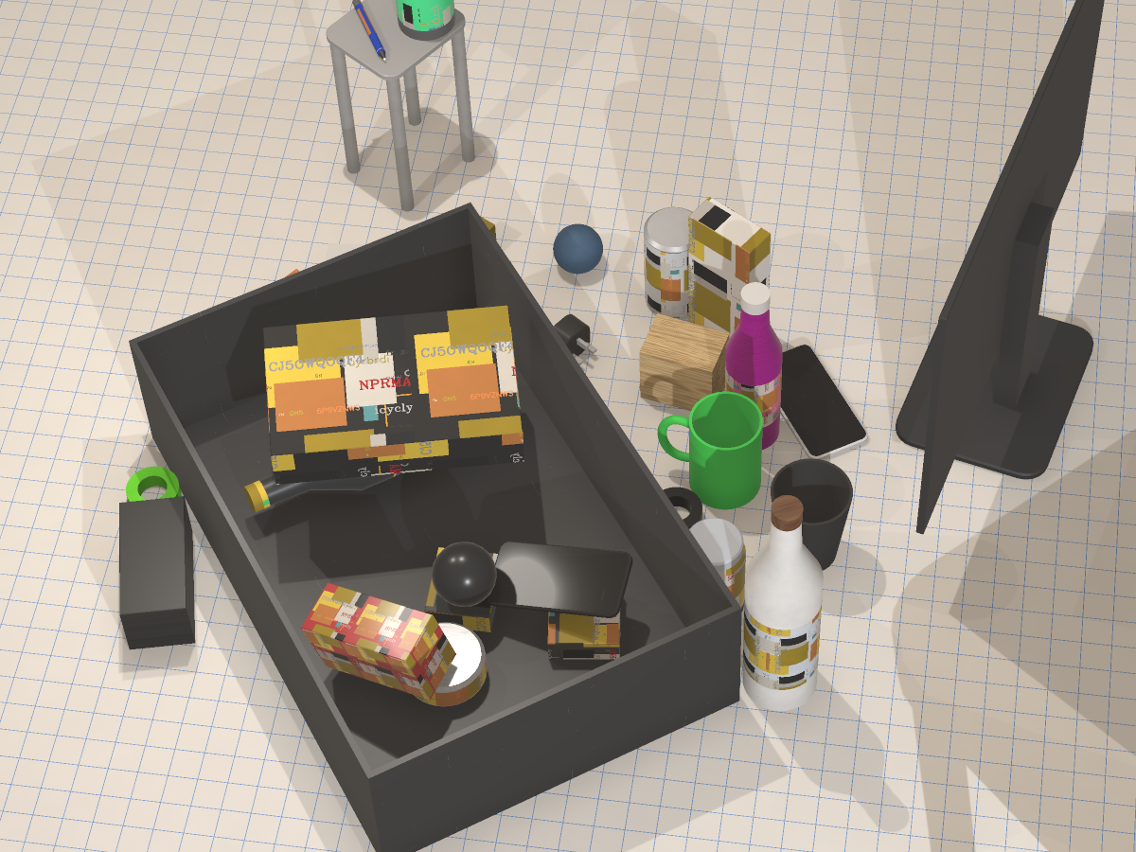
Query: depth from camera for pixel (32, 630)
A rough figure will do.
Result: 3.0m
Query: How far is it from the mug at (720, 449) over to the ball at (464, 574)? A rough figure will do.
Result: 0.3m
Query: Say the depth of the mug at (720, 449). A rough figure will do.
Result: 3.0m
Query: What depth would a depth sensor at the camera report for the ball at (464, 574)? A rough figure will do.
Result: 3.0m
Query: Tell me if the box at (156, 573) is nearer to the camera than 4.9m. True or false?
Result: True
Query: What distance separates the phone at (816, 406) from the camera? A rough figure will do.
Result: 3.2m
Query: What's the distance to pixel (31, 338) from the camera position? A rough figure will do.
Result: 3.3m
